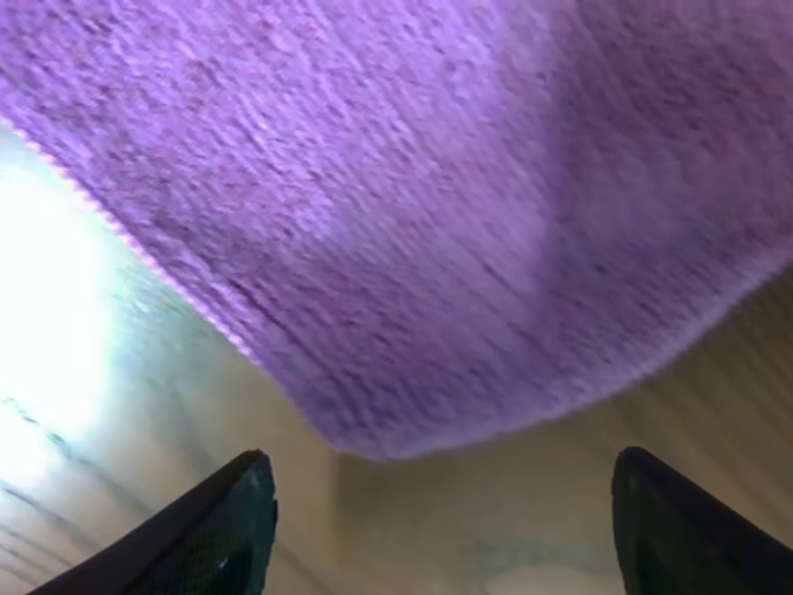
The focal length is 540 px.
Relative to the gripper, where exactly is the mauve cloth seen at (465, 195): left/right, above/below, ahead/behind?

right: 0.006 m, up: 0.041 m, forward: 0.047 m

